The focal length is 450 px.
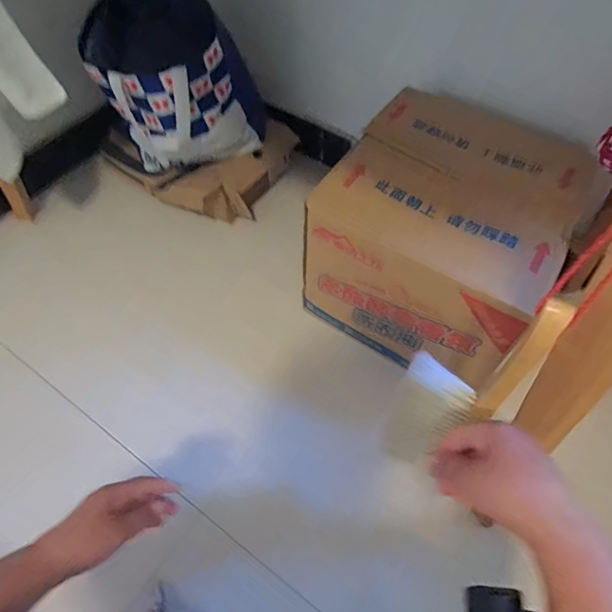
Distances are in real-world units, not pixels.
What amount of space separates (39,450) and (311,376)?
2.844ft

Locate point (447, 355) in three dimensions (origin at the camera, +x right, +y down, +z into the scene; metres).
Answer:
(0.224, 0.079, 0.715)

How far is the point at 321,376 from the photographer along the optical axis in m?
0.786

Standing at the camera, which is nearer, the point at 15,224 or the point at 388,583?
the point at 388,583

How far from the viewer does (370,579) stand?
27.82 inches

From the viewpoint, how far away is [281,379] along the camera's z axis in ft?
2.591

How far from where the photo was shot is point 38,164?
1.009 m

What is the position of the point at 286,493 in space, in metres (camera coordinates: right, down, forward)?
(-0.032, 0.310, 0.749)

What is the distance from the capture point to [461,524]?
701 millimetres

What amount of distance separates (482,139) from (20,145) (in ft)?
2.648

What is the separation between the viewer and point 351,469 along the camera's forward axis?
0.763m

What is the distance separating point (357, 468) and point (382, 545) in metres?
0.120

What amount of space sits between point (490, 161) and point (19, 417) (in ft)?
4.083

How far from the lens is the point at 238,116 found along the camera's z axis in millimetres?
912

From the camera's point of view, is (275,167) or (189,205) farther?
(275,167)

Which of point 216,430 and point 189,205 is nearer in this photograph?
point 216,430

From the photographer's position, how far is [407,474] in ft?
2.459

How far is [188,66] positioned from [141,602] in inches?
32.16

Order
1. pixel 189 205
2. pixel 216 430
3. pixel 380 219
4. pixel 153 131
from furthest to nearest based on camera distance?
pixel 189 205
pixel 153 131
pixel 216 430
pixel 380 219

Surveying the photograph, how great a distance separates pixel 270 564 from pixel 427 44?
1.089 metres

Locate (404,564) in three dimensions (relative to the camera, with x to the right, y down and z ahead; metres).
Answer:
(0.153, 0.402, 0.707)

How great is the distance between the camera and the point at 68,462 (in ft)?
4.062

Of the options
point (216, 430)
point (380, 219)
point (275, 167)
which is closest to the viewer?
point (380, 219)
